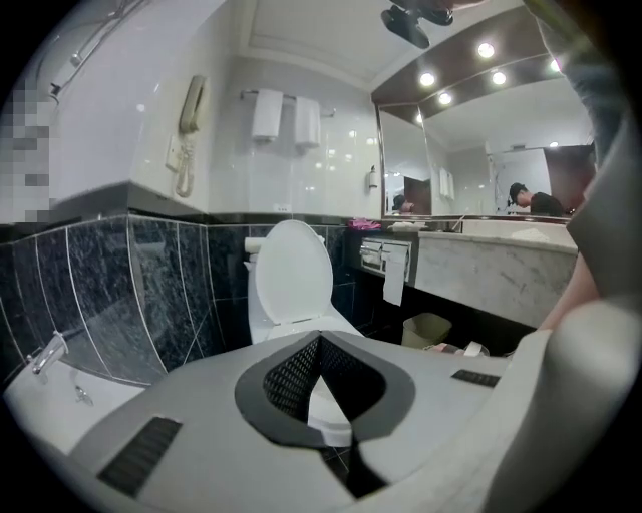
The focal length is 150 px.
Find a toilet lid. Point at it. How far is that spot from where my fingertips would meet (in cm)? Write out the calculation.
Where the fingertips would meet: at (330, 324), depth ≈ 11.0 cm
Toilet lid: at (293, 263), depth ≈ 66.9 cm
Forward = object depth − fingertip depth = 66.9 − 11.0 = 55.9 cm
Right of the fingertips ≈ -12.5 cm
Down from the fingertips ≈ -1.9 cm
Straight-line distance = √(forward² + right² + down²) = √(55.9² + (-12.5)² + (-1.9)²) = 57.3 cm
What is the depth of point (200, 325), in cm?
48.4
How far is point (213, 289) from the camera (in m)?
0.73
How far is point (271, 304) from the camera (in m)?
0.60
